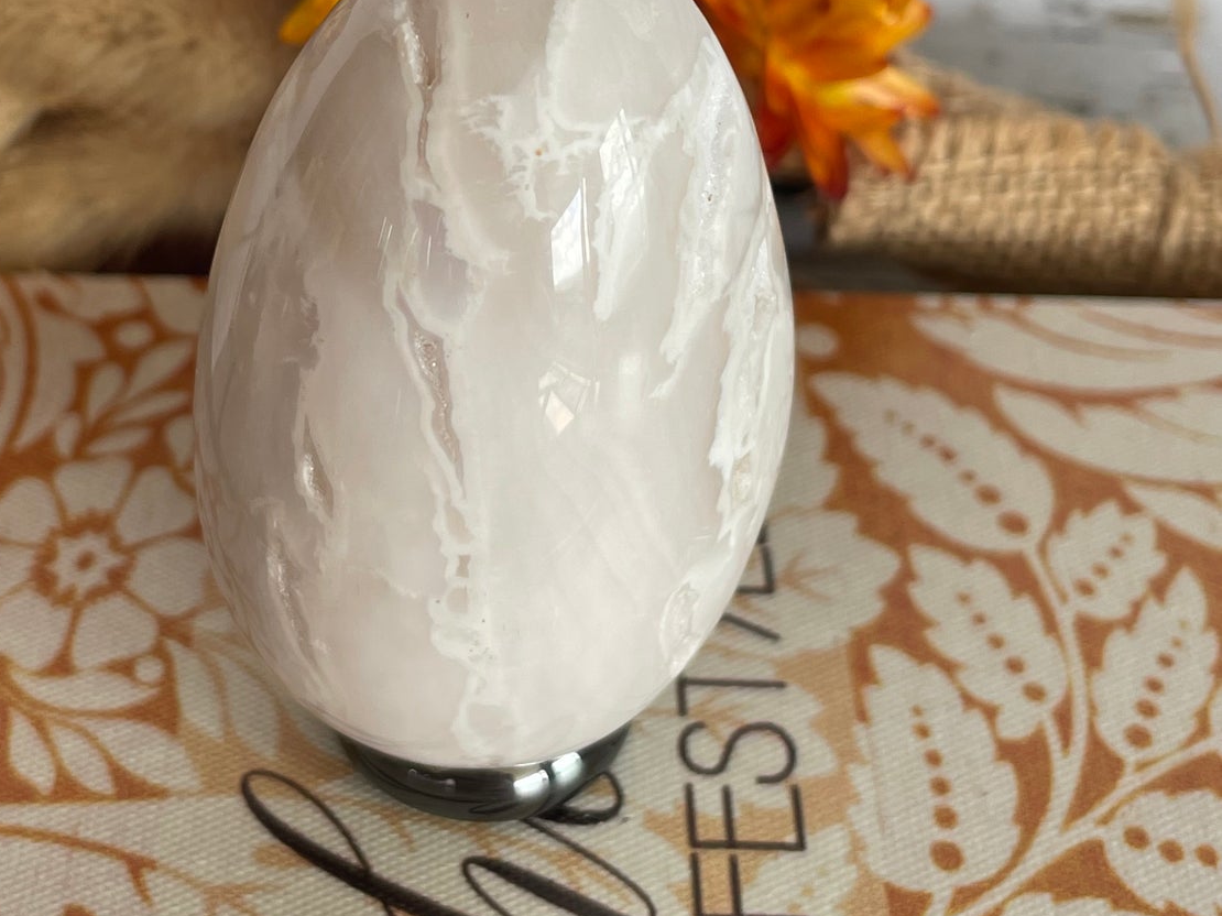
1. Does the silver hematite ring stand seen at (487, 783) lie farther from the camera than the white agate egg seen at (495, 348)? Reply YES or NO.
YES
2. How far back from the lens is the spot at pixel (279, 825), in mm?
178 millimeters
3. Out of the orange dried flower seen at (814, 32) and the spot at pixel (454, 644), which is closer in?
The spot at pixel (454, 644)
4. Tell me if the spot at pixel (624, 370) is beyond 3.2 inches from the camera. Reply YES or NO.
YES
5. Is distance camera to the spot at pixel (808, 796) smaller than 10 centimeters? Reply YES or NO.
NO
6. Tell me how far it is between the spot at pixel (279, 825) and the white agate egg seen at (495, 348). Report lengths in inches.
2.5 inches
